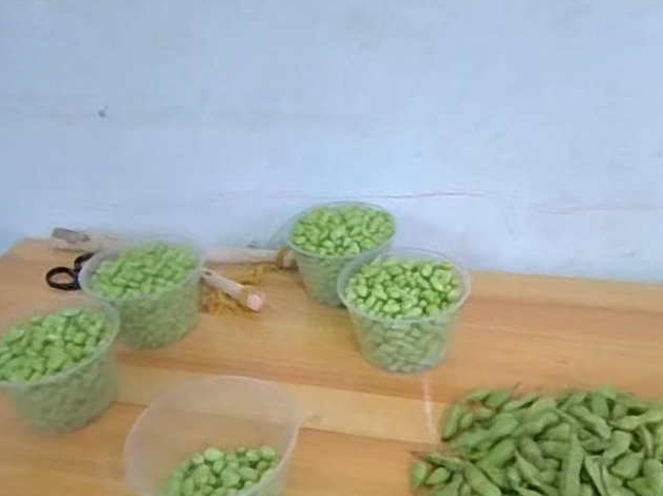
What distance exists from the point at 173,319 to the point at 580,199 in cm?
41.6

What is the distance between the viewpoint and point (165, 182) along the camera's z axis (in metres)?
0.818

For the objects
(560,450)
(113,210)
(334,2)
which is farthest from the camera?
(113,210)

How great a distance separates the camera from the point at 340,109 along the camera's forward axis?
700 millimetres

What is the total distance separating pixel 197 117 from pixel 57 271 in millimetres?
243

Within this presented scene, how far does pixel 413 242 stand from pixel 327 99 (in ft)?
0.597

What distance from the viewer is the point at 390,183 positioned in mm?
731

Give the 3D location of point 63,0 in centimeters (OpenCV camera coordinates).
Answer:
(-27.7, -25.7, 71.5)

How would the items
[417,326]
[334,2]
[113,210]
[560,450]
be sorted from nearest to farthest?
[560,450] < [417,326] < [334,2] < [113,210]

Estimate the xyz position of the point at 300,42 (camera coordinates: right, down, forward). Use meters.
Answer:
(-0.030, -0.200, 0.668)

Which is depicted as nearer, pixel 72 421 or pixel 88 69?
pixel 72 421

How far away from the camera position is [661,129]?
24.86 inches

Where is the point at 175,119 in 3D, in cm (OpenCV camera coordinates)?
(-17.3, -14.3, 76.5)

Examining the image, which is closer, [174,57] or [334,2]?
[334,2]

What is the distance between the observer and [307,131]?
2.369 feet

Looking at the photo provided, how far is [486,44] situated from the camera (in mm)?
619

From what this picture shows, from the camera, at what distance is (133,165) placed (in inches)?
32.50

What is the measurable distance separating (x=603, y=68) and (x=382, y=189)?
0.247 meters

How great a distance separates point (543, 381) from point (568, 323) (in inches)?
3.17

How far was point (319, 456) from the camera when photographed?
50.9cm

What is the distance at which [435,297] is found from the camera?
58.6 centimetres

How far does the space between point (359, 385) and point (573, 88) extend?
0.340m

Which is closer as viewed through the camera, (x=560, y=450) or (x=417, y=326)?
(x=560, y=450)
